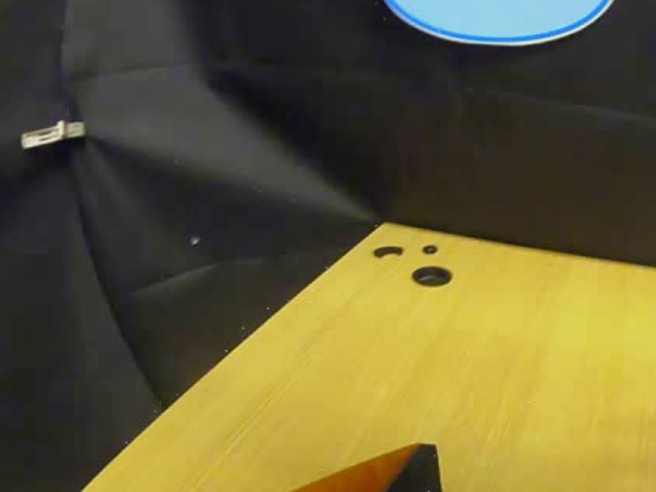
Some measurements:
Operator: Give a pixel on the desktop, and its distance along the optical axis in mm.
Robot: (517, 360), 486 millimeters
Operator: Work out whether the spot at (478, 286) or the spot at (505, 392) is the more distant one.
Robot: The spot at (478, 286)
